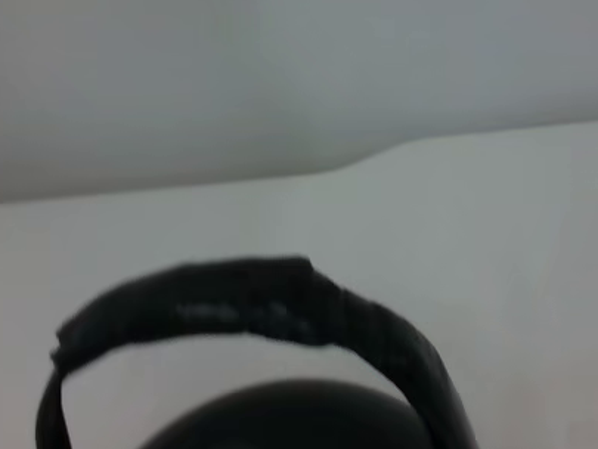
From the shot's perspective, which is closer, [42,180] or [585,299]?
[585,299]

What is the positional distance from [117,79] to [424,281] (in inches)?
9.11

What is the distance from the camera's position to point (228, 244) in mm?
477

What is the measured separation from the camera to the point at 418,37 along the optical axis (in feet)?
1.588

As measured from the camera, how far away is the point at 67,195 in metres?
0.597

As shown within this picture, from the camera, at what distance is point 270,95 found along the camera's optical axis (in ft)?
1.713

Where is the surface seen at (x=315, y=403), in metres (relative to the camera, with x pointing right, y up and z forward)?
(0.007, -0.075, 0.380)

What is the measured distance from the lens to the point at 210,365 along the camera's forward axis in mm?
418

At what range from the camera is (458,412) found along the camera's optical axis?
35.5 centimetres

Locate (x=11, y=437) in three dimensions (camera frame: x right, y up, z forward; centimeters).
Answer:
(-12.6, -9.4, 40.1)

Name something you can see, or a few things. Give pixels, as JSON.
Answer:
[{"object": "handle", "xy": [241, 307]}]

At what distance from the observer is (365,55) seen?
0.496m

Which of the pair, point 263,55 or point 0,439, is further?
point 263,55

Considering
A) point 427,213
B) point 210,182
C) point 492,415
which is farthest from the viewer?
point 210,182

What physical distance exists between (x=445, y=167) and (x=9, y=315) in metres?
0.244

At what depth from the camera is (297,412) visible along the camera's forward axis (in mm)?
378

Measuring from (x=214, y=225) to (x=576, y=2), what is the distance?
224 mm

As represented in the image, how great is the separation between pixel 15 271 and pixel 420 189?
9.00 inches
